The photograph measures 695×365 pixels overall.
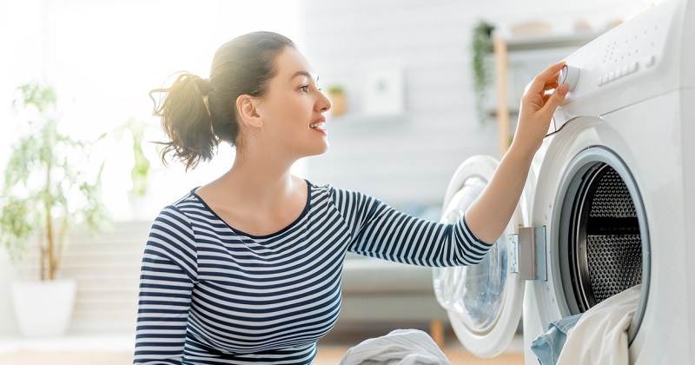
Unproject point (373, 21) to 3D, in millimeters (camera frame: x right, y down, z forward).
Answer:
(164, -1031, 4191)

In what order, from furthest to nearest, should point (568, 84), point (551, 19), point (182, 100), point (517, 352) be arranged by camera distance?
1. point (551, 19)
2. point (517, 352)
3. point (182, 100)
4. point (568, 84)

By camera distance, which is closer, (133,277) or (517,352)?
(517,352)

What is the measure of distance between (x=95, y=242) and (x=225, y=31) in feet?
5.52

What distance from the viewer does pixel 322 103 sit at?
1.35 metres

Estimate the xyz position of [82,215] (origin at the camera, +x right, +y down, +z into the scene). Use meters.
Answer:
(-1.71, 0.22, 4.22)

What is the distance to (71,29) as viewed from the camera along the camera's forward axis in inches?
185

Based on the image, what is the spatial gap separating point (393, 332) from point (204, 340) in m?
0.37

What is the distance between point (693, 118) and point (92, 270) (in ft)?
13.7

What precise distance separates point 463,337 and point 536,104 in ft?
2.16

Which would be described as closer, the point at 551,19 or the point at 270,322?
the point at 270,322

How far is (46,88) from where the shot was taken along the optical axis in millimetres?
4047

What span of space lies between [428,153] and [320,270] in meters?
2.84

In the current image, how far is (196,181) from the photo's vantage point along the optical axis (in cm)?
451

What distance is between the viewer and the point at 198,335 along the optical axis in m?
1.30

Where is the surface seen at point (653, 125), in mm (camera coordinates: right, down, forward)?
(397, -74, 849)

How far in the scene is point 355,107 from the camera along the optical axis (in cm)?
420

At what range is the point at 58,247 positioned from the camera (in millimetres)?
4141

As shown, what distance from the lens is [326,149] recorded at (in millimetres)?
1362

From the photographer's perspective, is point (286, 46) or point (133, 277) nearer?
point (286, 46)

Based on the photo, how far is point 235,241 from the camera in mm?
1268

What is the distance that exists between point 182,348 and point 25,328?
337 centimetres

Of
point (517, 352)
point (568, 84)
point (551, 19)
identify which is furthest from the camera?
point (551, 19)
